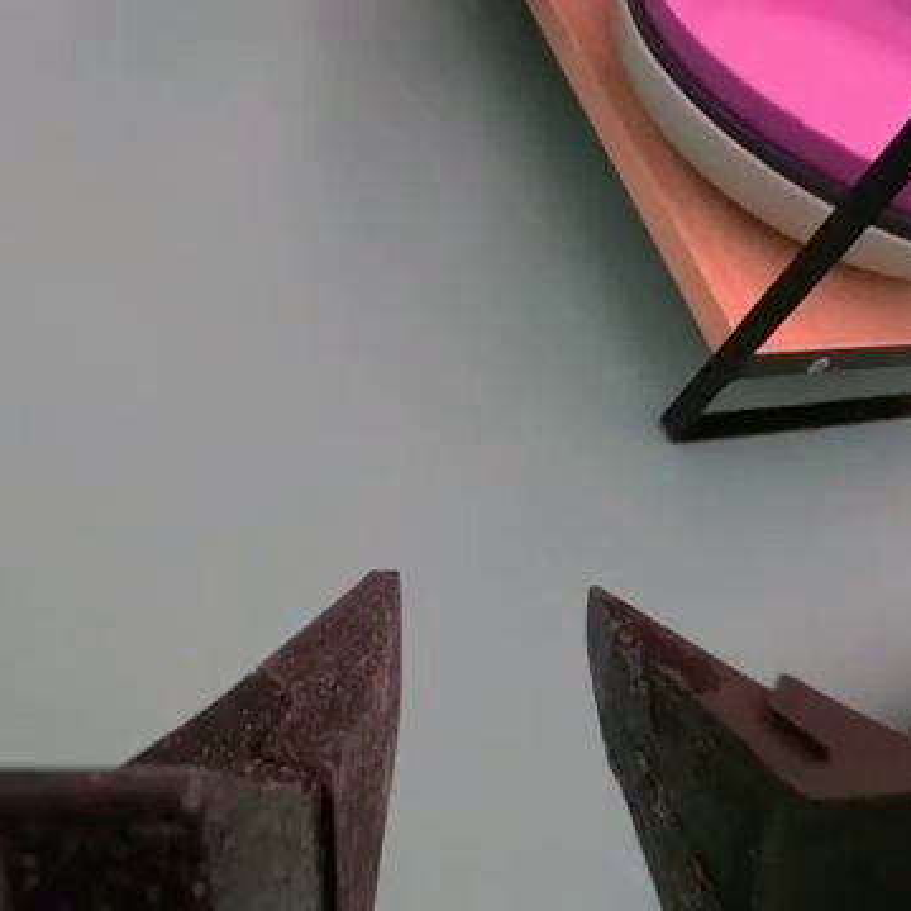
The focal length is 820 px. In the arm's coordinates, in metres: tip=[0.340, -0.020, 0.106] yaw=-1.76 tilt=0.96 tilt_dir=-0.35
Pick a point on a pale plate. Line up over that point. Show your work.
Pale plate: at (780, 188)
Going straight down, the gripper lands at: (345, 781)
Error right in the image ≈ 0.118 m
Error up in the image ≈ 0.166 m
Image right, in the arm's axes = (cos(yaw), sin(yaw)) = (cos(-1.76), sin(-1.76)) = (-0.188, -0.982)
Image up, in the arm's axes = (-sin(yaw), cos(yaw)) = (0.982, -0.188)
Move = error right * image right + error up * image up = 0.118 * (-0.188, -0.982) + 0.166 * (0.982, -0.188) = (0.141, -0.147) m
Target = tip + move = (0.340, -0.020) + (0.141, -0.147) = (0.481, -0.167) m
Distance to move = sqrt(0.141^2 + (-0.147)^2) = 0.204 m
Lined up to begin with (within 0.02 m)? 0.204 >= 0.02, so no
